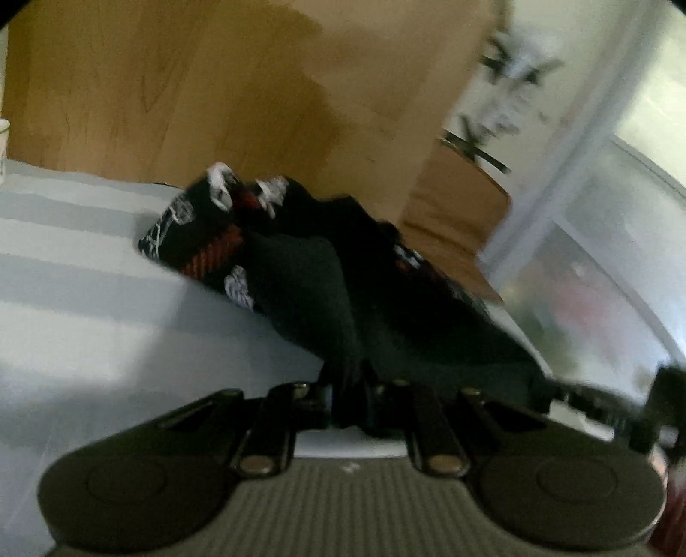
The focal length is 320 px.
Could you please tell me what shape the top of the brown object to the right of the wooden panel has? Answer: Its top corner is rounded.
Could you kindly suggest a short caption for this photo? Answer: Gripper at a crumpled dark cloth
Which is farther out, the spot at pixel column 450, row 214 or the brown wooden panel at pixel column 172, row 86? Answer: The spot at pixel column 450, row 214.
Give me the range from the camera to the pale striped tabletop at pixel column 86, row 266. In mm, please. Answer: About 261 mm from the camera.
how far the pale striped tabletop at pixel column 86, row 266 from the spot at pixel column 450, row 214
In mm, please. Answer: Approximately 675 mm.
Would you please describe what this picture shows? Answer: A black gripper reaches toward a crumpled dark cloth with white and red patterned parts, lying on a pale striped surface in front of a brown wooden panel.
